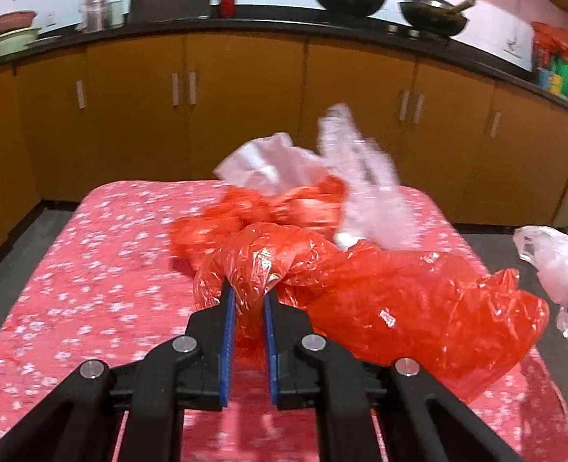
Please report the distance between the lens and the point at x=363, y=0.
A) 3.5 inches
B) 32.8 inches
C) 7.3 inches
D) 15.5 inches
B)
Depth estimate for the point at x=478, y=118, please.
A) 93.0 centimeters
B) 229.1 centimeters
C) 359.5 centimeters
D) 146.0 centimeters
A)
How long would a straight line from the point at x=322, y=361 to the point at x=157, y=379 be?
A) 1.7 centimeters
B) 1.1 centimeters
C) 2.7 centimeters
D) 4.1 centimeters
D)
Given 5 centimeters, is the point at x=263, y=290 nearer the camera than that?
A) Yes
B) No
B)
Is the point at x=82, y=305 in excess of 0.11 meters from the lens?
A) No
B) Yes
B)
